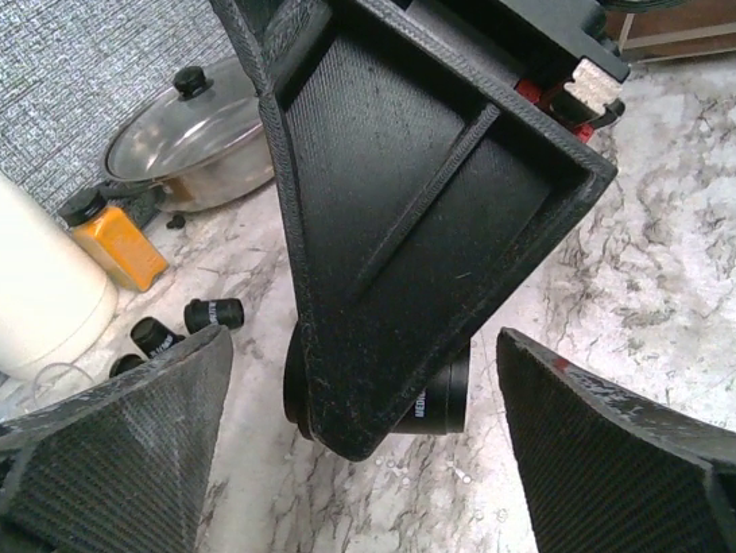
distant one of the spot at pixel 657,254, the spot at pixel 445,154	the spot at pixel 657,254
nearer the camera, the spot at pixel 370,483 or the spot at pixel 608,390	the spot at pixel 608,390
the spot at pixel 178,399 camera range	0.109 metres
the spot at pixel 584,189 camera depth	0.095 metres
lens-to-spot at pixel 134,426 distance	0.089 metres
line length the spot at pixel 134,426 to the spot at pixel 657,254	0.357 metres
